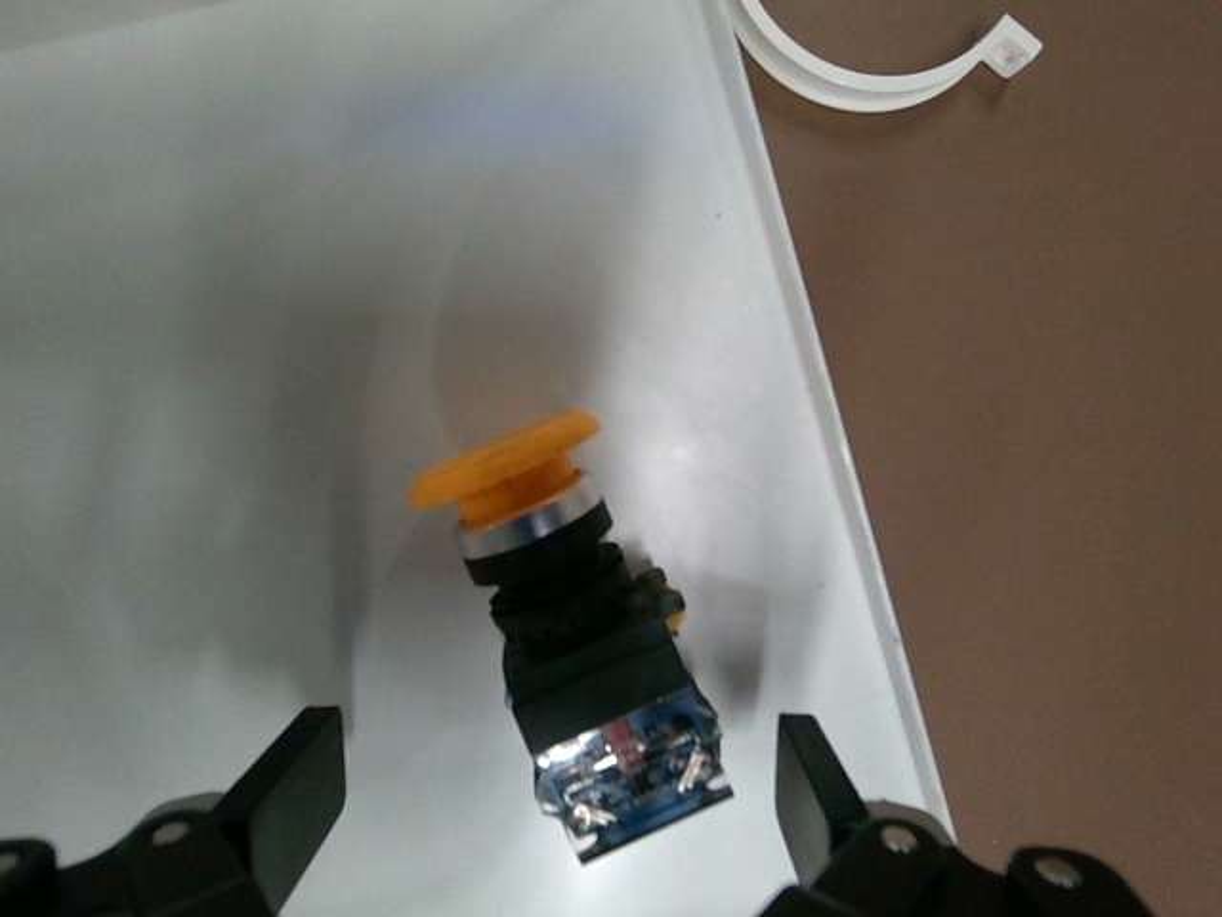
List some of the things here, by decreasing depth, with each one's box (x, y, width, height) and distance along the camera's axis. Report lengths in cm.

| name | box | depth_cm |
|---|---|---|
| white plastic strap | [731, 0, 312, 113] | 37.5 |
| white plastic tray | [0, 0, 947, 917] | 15.2 |

